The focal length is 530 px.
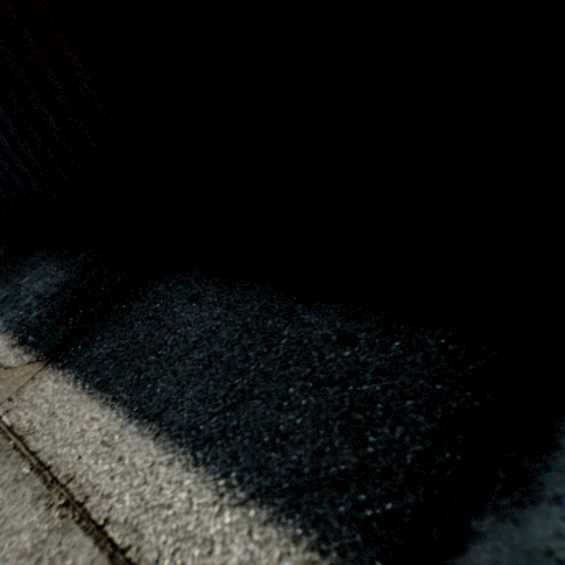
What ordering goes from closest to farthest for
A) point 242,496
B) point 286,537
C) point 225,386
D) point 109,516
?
point 286,537
point 242,496
point 109,516
point 225,386

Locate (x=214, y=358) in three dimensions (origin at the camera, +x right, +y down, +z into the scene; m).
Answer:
(-0.28, 0.31, 2.06)

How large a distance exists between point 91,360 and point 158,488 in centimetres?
95

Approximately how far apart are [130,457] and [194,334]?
2.04 ft

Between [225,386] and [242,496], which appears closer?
[242,496]

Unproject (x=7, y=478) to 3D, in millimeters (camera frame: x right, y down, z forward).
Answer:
(-1100, 789, 1930)

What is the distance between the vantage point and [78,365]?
240cm

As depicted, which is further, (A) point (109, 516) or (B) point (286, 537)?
(A) point (109, 516)

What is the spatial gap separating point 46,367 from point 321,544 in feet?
5.73

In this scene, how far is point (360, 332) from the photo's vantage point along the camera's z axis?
6.20 ft

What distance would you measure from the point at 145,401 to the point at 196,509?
59 centimetres

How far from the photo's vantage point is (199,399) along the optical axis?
1.90 m

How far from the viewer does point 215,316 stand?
2.29 meters

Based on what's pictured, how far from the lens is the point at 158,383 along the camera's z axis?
2.06 m

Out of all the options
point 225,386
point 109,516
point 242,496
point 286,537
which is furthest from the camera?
point 225,386

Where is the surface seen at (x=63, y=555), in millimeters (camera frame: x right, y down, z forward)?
(-695, 867, 1552)

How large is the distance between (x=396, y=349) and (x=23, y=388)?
178cm

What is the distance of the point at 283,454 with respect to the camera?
1588mm

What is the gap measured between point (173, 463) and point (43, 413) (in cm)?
86

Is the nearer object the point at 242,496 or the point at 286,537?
the point at 286,537

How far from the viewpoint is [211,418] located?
5.94ft

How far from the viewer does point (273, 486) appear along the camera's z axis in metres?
1.51

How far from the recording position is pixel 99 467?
181 centimetres
